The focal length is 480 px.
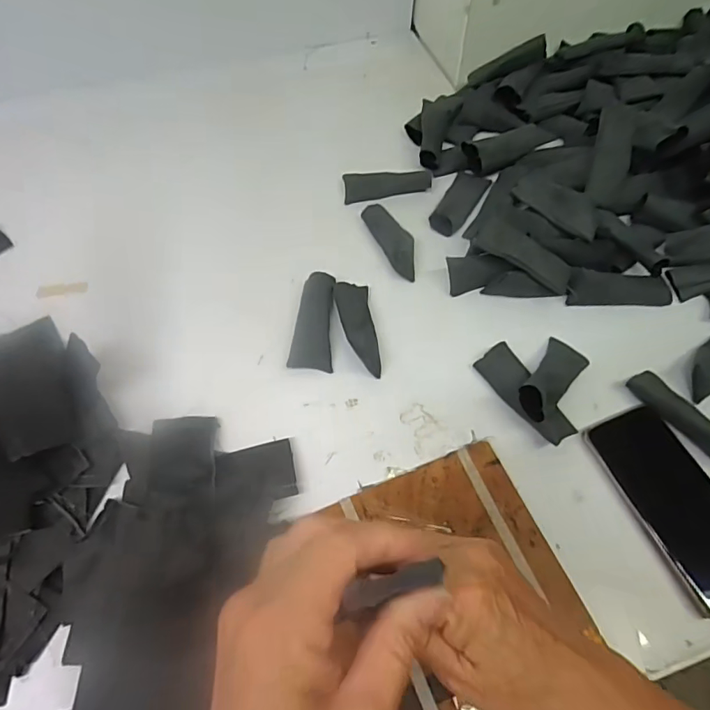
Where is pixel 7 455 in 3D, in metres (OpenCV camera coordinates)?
(-0.270, 0.078, 0.377)

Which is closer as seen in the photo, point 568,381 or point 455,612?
point 455,612

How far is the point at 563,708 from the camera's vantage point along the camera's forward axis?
20.8 cm

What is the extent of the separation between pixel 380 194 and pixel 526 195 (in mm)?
168

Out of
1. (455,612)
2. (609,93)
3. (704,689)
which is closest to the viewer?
(455,612)

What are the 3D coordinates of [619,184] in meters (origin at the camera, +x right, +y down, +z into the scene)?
(0.294, -0.190, 0.539)

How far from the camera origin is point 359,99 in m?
0.724

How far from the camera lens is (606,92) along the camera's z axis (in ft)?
1.985

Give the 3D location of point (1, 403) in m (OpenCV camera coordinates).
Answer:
(-0.293, 0.040, 0.400)

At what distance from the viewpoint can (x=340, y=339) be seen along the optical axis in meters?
0.479

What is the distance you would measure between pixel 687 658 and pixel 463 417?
0.775 feet

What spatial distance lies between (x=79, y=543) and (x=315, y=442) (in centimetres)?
20.3

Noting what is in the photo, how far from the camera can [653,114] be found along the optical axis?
550mm

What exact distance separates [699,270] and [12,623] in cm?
69.1

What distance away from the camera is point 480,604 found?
0.210 m

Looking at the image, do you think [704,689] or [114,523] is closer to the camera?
[114,523]

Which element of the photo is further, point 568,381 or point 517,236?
point 517,236

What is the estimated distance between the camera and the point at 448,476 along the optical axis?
41.0 centimetres

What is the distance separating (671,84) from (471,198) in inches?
10.07

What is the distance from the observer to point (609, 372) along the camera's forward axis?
0.474m

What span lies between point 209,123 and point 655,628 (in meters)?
0.912

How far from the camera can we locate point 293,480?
403mm

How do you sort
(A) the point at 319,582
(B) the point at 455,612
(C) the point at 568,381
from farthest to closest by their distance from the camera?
(C) the point at 568,381
(B) the point at 455,612
(A) the point at 319,582
